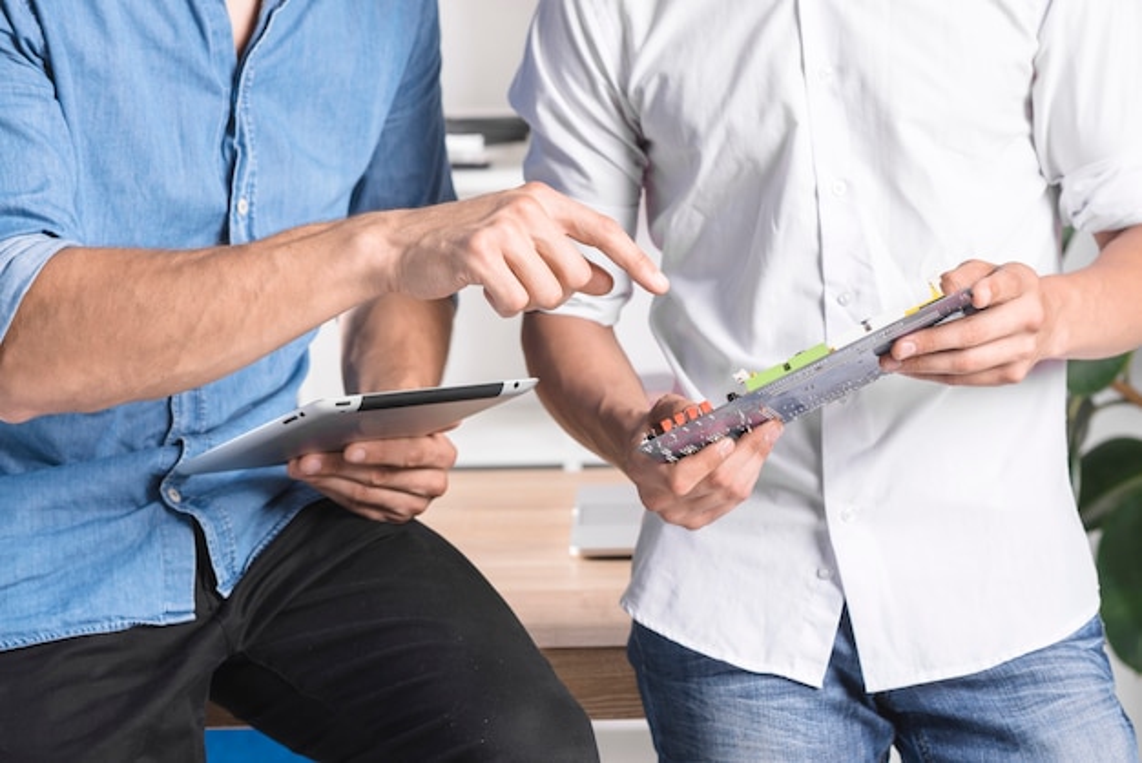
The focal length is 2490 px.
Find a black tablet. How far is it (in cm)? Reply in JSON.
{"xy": [352, 422], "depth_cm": 165.7}
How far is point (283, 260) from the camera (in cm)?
157.9
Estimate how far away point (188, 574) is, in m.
1.739
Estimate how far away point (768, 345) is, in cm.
168.9
